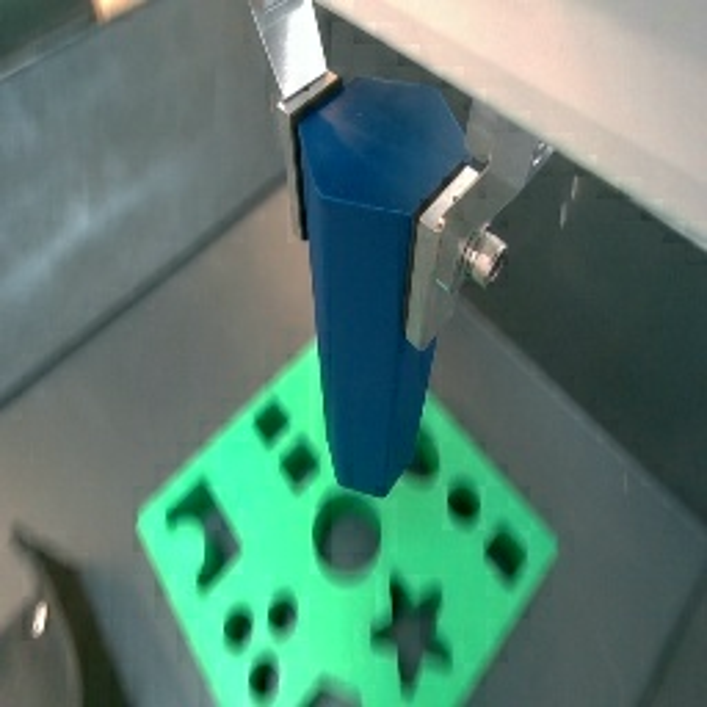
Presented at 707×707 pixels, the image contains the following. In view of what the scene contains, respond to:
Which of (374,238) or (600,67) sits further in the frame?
(374,238)

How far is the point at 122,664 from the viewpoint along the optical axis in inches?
13.13

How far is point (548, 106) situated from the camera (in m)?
0.075

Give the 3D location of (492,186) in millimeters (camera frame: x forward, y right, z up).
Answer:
(103, 35, 30)

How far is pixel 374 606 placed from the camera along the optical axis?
0.298 metres

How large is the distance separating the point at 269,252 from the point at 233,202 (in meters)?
0.075

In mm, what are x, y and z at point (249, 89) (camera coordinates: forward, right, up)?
(511, -114, 236)

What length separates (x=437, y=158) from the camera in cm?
12.1

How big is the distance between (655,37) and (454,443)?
0.985 ft

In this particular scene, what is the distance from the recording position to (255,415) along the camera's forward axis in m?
0.365

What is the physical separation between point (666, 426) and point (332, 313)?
339mm

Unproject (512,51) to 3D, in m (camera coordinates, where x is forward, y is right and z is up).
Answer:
(0.076, 0.030, 0.040)

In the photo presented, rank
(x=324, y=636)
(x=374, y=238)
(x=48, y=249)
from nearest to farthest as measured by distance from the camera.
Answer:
(x=374, y=238) < (x=324, y=636) < (x=48, y=249)

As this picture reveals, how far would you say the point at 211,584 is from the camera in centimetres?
33.3

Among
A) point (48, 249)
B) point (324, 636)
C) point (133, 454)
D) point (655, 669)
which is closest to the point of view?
point (324, 636)

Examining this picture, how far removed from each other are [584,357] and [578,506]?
0.098m

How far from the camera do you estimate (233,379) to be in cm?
43.7

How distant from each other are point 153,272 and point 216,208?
0.095m

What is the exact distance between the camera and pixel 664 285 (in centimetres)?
31.0

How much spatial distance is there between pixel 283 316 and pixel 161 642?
0.828 ft

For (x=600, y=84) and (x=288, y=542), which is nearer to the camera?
(x=600, y=84)

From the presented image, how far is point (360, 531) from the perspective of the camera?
364mm

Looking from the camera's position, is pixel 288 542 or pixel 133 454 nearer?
pixel 288 542
